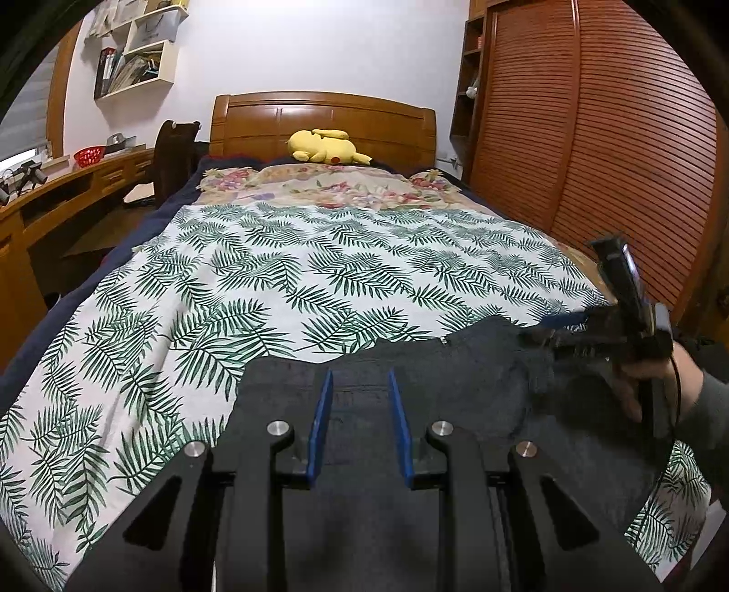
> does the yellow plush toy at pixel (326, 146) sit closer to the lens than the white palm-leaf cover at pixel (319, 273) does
Nope
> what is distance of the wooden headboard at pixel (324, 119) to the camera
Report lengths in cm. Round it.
About 142 cm
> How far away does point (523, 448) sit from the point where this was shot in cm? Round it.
About 7 cm
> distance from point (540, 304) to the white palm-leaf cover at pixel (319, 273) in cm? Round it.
About 45 cm
